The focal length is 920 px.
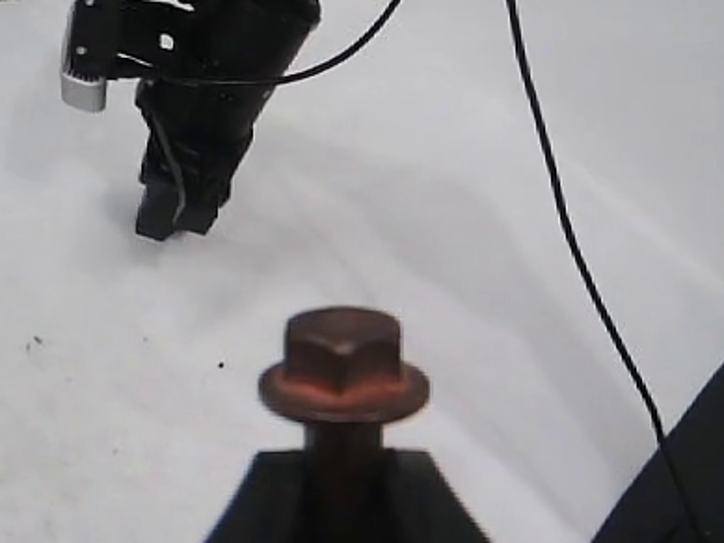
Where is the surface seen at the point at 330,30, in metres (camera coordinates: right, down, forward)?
(-0.031, -0.234, 0.891)

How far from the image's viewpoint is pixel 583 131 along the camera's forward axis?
0.88m

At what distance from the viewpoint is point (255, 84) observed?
19.59 inches

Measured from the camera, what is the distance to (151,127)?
51.5 cm

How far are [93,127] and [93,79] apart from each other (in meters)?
0.20

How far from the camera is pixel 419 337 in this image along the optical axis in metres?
0.64

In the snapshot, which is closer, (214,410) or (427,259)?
(214,410)

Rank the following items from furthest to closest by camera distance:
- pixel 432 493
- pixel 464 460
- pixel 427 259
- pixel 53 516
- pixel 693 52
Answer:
pixel 693 52
pixel 427 259
pixel 464 460
pixel 53 516
pixel 432 493

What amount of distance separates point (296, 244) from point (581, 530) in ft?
0.89

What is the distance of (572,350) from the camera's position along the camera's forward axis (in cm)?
70.2

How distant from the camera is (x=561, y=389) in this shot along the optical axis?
66.7 cm

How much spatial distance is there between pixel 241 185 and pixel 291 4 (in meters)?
0.23

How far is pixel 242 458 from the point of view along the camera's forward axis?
51.6 centimetres

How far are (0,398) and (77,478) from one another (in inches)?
2.40

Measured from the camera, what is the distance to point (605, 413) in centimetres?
66.8

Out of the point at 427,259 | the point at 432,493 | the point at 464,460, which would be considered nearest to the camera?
the point at 432,493

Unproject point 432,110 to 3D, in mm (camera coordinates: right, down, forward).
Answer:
(67, -152, 868)

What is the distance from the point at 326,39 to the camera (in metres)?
0.88

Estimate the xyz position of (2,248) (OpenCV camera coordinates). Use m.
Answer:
(-0.217, -0.014, 0.551)

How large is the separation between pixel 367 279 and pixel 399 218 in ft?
0.28

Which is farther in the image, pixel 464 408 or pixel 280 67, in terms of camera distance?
pixel 464 408

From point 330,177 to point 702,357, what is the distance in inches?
13.32

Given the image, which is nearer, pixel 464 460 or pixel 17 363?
pixel 17 363
